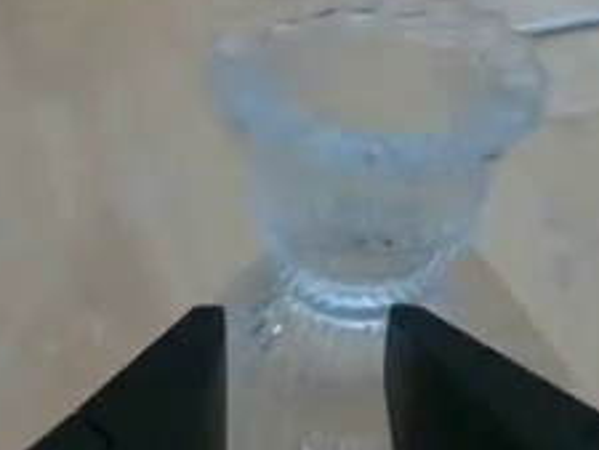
[request] Give the 3D distance separating the point at (x=25, y=49) and the point at (x=67, y=113). Use centimeters.
[reply] 4.4
[request] Estimate the distance that separates the point at (x=171, y=121) and the point at (x=25, y=366). Use centimeters.
[reply] 9.5
[request] Which is the closer of the two, the point at (x=25, y=366) or the point at (x=62, y=145)?
[reply] point at (x=25, y=366)
[request] What's the camera's distance to the point at (x=171, y=121)? Use centimeters.
[reply] 24.9
